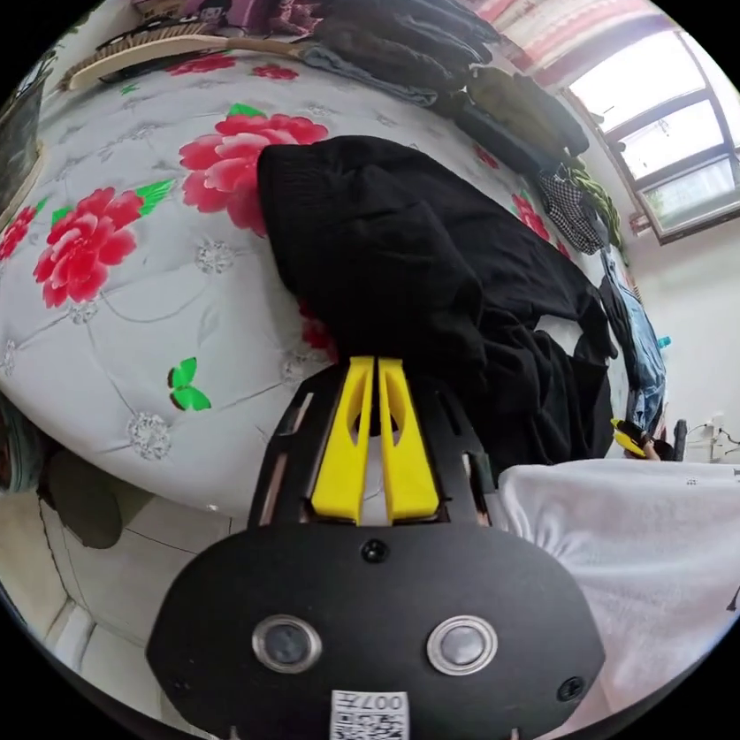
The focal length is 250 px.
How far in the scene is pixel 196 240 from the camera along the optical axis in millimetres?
176

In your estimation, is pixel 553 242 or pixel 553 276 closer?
pixel 553 276

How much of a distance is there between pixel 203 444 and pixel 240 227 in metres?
0.19

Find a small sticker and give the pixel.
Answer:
(367, 721)

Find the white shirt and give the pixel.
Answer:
(659, 562)

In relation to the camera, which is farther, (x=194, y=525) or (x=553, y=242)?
(x=553, y=242)

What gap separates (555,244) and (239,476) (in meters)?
0.83

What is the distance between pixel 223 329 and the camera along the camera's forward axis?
0.18 meters

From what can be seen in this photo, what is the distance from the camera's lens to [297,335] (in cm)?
20.6

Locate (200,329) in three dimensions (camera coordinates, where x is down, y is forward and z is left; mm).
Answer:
(-31, 171, 136)

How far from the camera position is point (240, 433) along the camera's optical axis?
173mm

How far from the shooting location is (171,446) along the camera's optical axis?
148mm

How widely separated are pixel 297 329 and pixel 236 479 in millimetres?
133

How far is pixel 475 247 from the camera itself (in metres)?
0.33

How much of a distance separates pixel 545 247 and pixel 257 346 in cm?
62.5

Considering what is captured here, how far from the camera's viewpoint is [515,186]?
0.48 metres

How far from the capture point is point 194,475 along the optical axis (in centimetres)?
15.5

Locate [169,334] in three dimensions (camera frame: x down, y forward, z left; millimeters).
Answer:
(-26, 159, 160)
